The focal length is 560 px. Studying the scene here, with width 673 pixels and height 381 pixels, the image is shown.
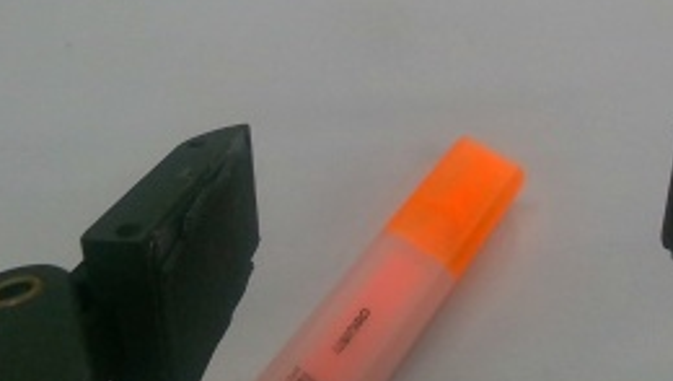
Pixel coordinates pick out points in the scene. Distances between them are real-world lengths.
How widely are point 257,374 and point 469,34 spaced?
5.65 inches

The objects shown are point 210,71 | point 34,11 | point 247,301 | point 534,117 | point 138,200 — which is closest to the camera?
point 138,200

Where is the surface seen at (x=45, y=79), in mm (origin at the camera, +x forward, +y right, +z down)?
(217, -106, -41)

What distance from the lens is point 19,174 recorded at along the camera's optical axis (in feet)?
0.638

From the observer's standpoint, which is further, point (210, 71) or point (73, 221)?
point (210, 71)

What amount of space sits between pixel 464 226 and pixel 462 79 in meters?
0.072

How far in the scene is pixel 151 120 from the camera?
202 mm

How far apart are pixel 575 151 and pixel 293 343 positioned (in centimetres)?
11.0

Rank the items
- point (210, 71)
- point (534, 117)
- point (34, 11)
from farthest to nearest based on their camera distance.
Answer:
point (34, 11), point (210, 71), point (534, 117)

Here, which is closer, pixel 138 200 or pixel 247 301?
pixel 138 200

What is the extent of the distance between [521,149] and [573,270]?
4.5cm

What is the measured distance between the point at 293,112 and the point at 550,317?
107 mm

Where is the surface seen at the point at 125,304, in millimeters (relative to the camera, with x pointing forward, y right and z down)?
(70, -24, 13)

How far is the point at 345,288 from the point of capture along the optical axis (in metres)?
0.146

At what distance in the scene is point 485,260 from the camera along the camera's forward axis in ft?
0.533

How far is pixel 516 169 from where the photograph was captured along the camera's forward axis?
160 millimetres

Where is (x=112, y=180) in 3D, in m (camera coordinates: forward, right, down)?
(0.190, -0.071, -0.004)

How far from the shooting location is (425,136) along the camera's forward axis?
0.189m

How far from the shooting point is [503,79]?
0.655 feet

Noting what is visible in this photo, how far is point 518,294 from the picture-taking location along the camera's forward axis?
0.156m

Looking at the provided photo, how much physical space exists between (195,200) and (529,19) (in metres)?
0.183

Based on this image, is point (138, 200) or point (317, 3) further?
point (317, 3)

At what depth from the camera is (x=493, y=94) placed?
196mm
